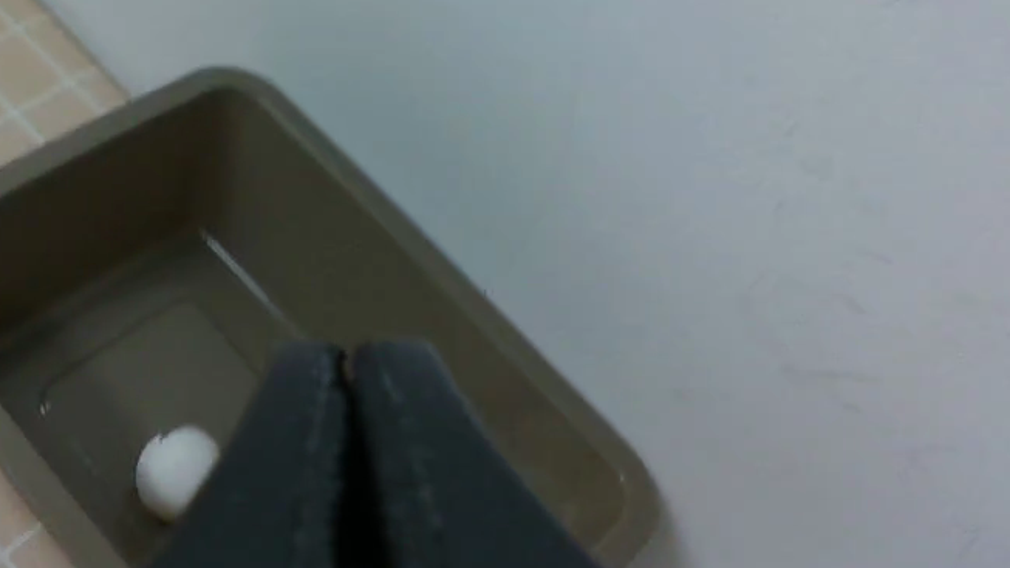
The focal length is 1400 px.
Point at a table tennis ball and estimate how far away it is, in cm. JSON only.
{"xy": [181, 454], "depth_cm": 63.0}
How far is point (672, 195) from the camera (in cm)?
56.2
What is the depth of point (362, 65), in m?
0.66
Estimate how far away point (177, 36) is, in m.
0.76
